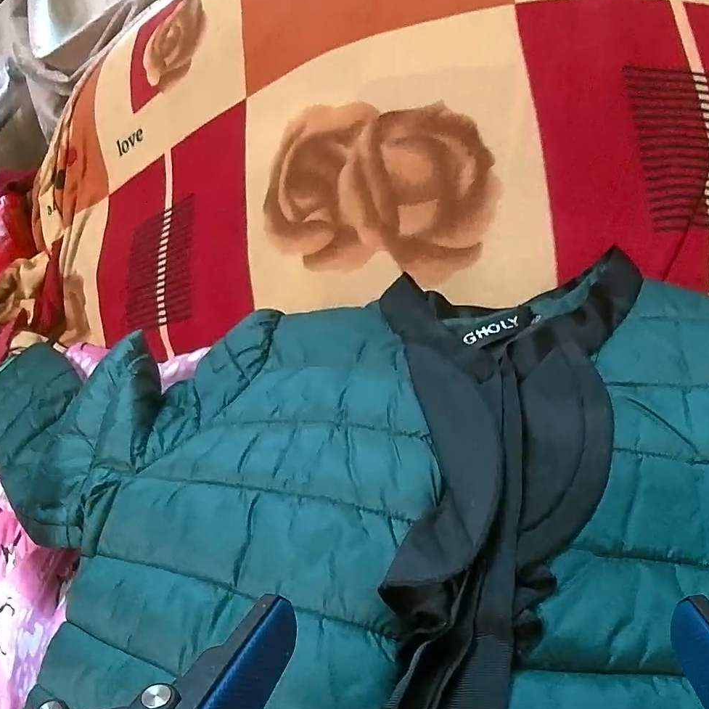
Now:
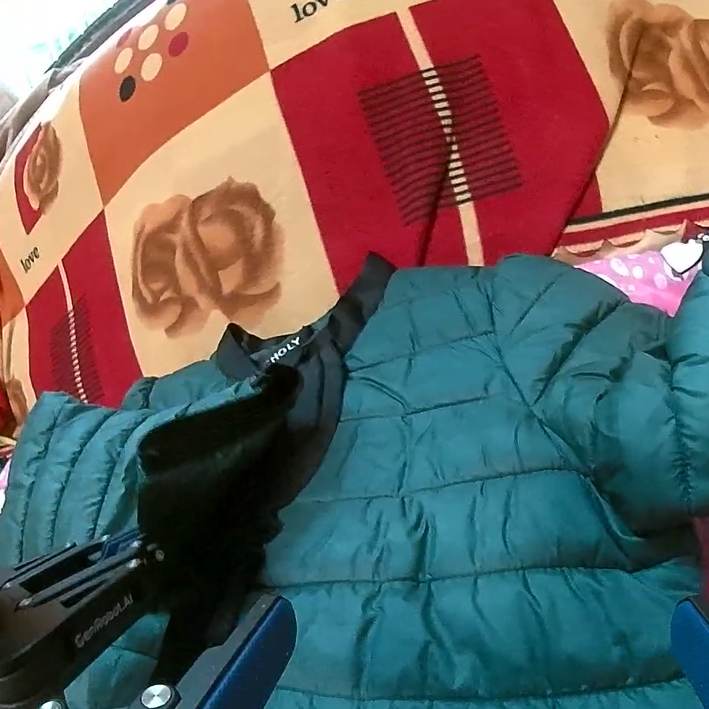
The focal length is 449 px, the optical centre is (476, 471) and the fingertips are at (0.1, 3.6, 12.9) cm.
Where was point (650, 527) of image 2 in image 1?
out of view
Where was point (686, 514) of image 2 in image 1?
out of view
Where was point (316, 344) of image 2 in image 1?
[552, 335]
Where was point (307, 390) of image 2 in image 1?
[562, 395]
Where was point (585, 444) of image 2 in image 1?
out of view
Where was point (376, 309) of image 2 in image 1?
[626, 317]
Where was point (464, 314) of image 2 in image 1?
out of view
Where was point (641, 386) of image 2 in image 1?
out of view
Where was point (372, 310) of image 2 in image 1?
[622, 316]
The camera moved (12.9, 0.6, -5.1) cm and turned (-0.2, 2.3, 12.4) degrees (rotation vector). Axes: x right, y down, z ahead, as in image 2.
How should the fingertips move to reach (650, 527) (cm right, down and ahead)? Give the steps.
Same point in image 1: out of view, so can't triangulate
Depth ≈ 15.7 cm
Right of the camera ≈ 6.5 cm
Down from the camera ≈ 2.1 cm
Offset = (right, down, depth) - fingertips = (6.5, 2.1, 15.7) - (0.1, 3.6, 12.9) = (6.4, -1.5, 2.8) cm
Between the fingers? no
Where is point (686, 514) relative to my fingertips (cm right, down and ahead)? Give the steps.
Same point in image 1: out of view, so can't triangulate
Depth ≈ 14.5 cm
Right of the camera ≈ 7.4 cm
Down from the camera ≈ 1.5 cm
Offset = (right, down, depth) - fingertips = (7.4, 1.5, 14.5) - (0.1, 3.6, 12.9) = (7.3, -2.1, 1.6) cm
Between the fingers? no
